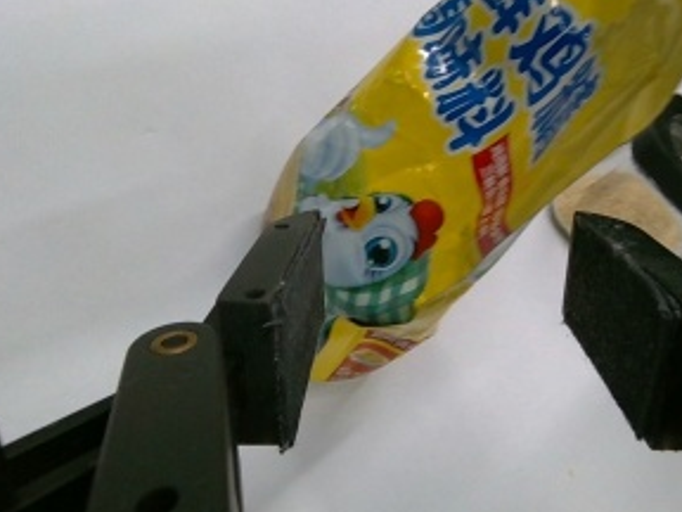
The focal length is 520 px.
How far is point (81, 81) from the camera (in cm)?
21.5
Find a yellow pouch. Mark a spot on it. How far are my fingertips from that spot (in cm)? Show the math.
Where the fingertips would meet: at (441, 253), depth: about 11.2 cm
Yellow pouch: at (536, 69), depth: about 13.7 cm
Ahead = object depth - fingertip depth = 13.7 - 11.2 = 2.5 cm
Right of the fingertips: about 2.8 cm
Down from the fingertips: about -4.8 cm
Distance = sqrt(ahead^2 + right^2 + down^2) = sqrt(2.5^2 + 2.8^2 + (-4.8)^2) = 6.1 cm
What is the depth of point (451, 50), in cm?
15.5
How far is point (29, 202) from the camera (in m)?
0.185
